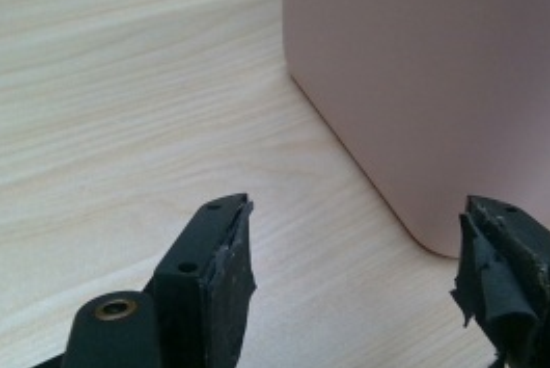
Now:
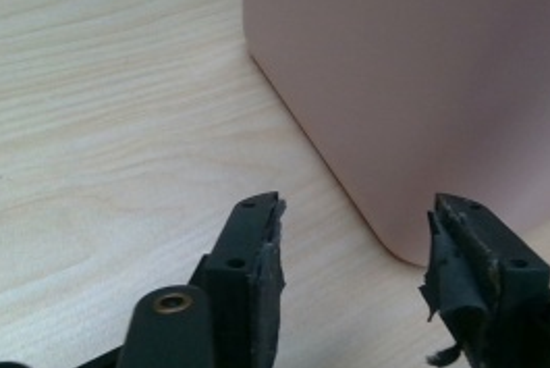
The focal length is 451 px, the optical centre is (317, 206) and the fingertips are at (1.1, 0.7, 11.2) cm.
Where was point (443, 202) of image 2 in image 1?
[476, 205]
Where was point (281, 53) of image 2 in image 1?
[318, 71]
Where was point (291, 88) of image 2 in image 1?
[328, 102]
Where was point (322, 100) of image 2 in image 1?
[356, 110]
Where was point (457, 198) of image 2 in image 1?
[489, 200]
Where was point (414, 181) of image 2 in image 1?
[439, 182]
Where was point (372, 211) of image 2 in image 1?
[403, 208]
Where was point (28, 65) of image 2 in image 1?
[101, 93]
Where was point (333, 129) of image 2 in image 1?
[366, 136]
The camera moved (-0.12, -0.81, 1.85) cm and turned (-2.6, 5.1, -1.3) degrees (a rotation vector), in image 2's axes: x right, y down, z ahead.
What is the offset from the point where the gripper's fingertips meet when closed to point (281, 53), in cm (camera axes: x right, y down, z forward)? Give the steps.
Same point in image 1: (318, 71)
Lens distortion: small
With the camera's turn undone = (318, 71) rotated by (2.6, -5.1, 1.3) degrees = (281, 47)
Disparity in y = 47 − 53 = -6 px, too small to triangulate
Depth ≈ 17.8 cm
Right of the camera = (x − centre x) × depth ÷ focal length = (281 − 317) × 17.8 ÷ 451 = -1.4 cm
Down from the camera = (y − centre y) × depth ÷ focal length = (53 − 206) × 17.8 ÷ 451 = -6.0 cm
From the fingertips = (right, down, depth) − fingertips = (-1.4, -6.0, 17.8) − (1.1, 0.7, 11.2) = (-2.5, -6.7, 6.6) cm
Between the fingers? no
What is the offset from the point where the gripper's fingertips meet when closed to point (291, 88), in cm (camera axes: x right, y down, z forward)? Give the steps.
Same point in image 1: (328, 102)
Lens distortion: small
With the camera's turn undone = (328, 102) rotated by (2.6, -5.1, 1.3) degrees = (290, 80)
Disparity in y = 80 − 88 = -8 px, too small to triangulate
Depth ≈ 18.1 cm
Right of the camera = (x − centre x) × depth ÷ focal length = (291 − 317) × 18.1 ÷ 451 = -1.0 cm
Down from the camera = (y − centre y) × depth ÷ focal length = (88 − 206) × 18.1 ÷ 451 = -4.7 cm
From the fingertips = (right, down, depth) − fingertips = (-1.0, -4.7, 18.1) − (1.1, 0.7, 11.2) = (-2.1, -5.4, 6.9) cm
Between the fingers? no
